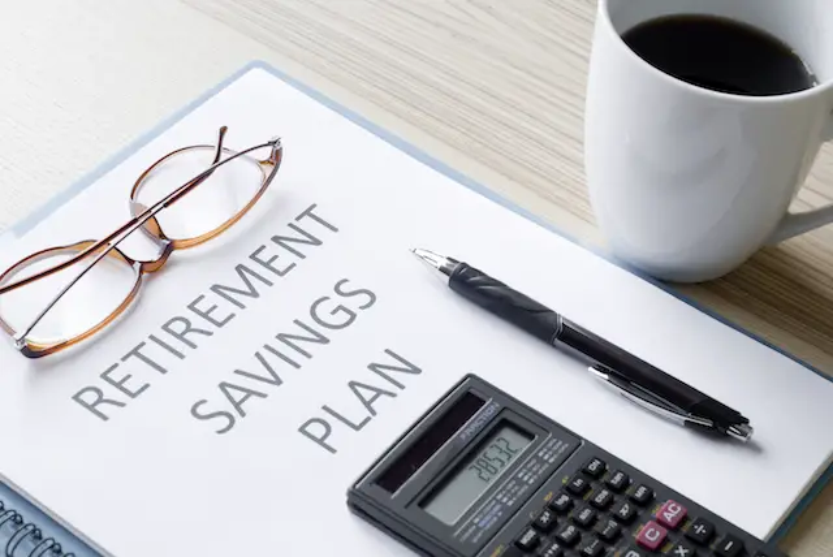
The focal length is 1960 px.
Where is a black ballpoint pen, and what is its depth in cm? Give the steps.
Location: (594, 353)
Endpoints: (414, 251), (747, 439)
Size in the image = √((747 − 414)² + (439 − 251)²) = 382 px
True size ≈ 12.7 cm
Depth = focal length × true size / size in the image = 1960 × 12.7 / 382 = 65.2 cm
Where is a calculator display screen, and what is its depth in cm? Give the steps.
Location: (477, 473)
Endpoints: (432, 516), (522, 431)
Size in the image = √((522 − 432)² + (516 − 431)²) = 124 px
True size ≈ 3.9 cm
Depth = focal length × true size / size in the image = 1960 × 3.9 / 124 = 61.6 cm
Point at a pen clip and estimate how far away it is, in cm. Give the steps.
Location: (650, 400)
Endpoints: (587, 368), (713, 428)
Size in the image = √((713 − 587)² + (428 − 368)²) = 140 px
True size ≈ 4.6 cm
Depth = focal length × true size / size in the image = 1960 × 4.6 / 140 = 64.4 cm
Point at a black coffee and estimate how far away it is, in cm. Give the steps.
Location: (721, 55)
Endpoints: (625, 34), (815, 78)
Size in the image = √((815 − 625)² + (78 − 34)²) = 195 px
True size ≈ 6.7 cm
Depth = focal length × true size / size in the image = 1960 × 6.7 / 195 = 67.3 cm
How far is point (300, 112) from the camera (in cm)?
74.3
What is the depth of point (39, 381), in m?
0.651
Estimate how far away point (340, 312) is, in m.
0.672
